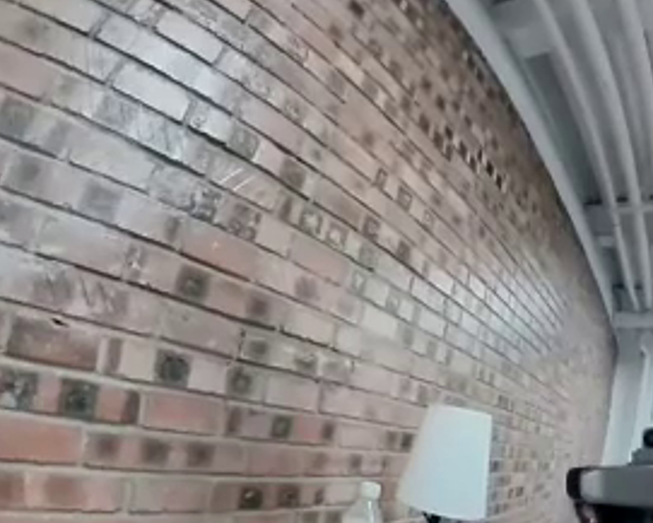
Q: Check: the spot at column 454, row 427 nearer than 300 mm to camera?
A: no
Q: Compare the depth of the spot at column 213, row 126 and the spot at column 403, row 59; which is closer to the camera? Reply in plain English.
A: Depth-wise, of the spot at column 213, row 126 and the spot at column 403, row 59, the nearer is the spot at column 213, row 126.
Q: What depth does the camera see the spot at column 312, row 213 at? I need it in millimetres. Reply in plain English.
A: The distance between the lens and the spot at column 312, row 213 is 722 mm.
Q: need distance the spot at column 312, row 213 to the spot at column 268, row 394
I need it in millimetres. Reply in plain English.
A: The segment joining the spot at column 312, row 213 and the spot at column 268, row 394 has a length of 345 mm.
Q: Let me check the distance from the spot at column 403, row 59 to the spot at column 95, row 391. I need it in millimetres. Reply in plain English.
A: The distance from the spot at column 403, row 59 to the spot at column 95, row 391 is 1035 mm.
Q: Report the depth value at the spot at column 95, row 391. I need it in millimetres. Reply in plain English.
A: In this image, the depth of the spot at column 95, row 391 is roughly 436 mm.
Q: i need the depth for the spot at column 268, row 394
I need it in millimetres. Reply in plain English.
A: Relative to the camera, the spot at column 268, row 394 sits at a depth of 601 mm.
